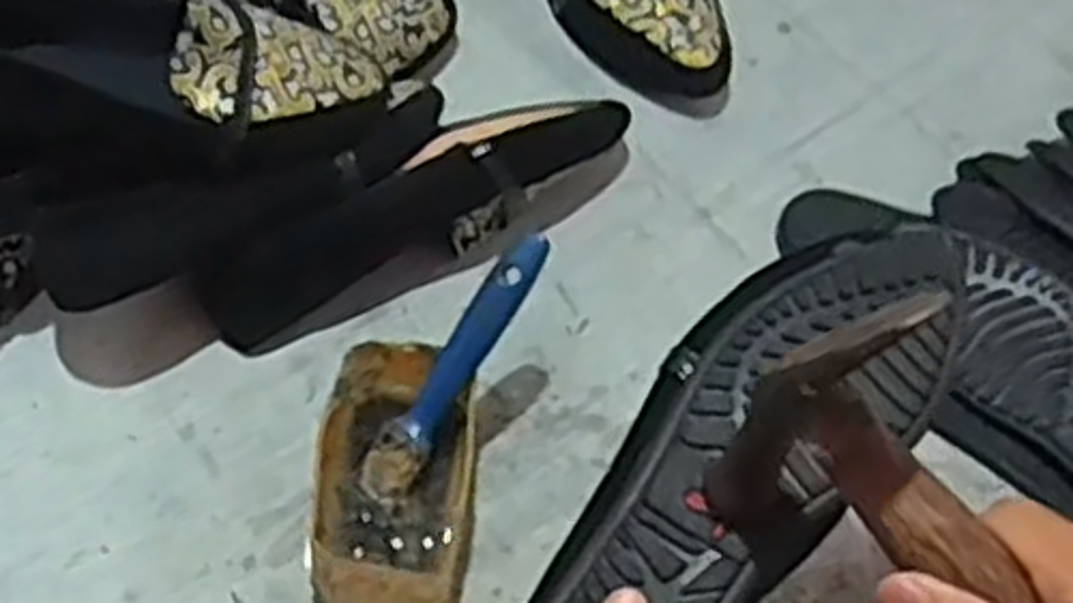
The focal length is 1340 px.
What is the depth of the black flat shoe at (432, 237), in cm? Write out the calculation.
Edges: (215, 327), (630, 110)
True size across the view ≈ 25.8 cm
Size in the image = √((630 - 215)² + (327 - 110)²) = 468 px
Depth = focal length · true size / size in the image = 1340 · 25.8 / 468 = 73.9 cm
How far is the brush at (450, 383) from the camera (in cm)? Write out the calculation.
Edges: (539, 234), (375, 508)
True size across the view ≈ 15.6 cm
Size in the image = √((539 - 375)² + (508 - 234)²) = 319 px
Depth = focal length · true size / size in the image = 1340 · 15.6 / 319 = 65.5 cm
